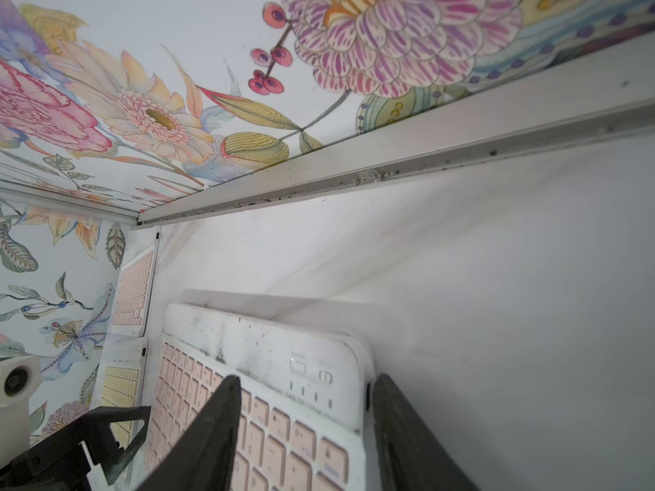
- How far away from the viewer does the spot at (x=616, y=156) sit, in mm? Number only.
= 78
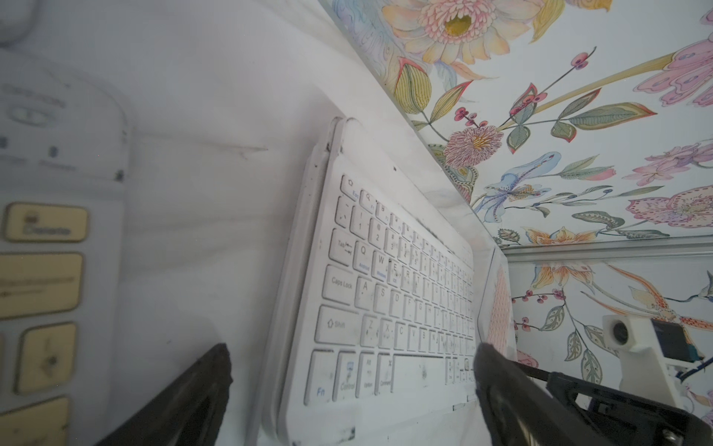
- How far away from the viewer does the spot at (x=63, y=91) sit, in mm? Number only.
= 72
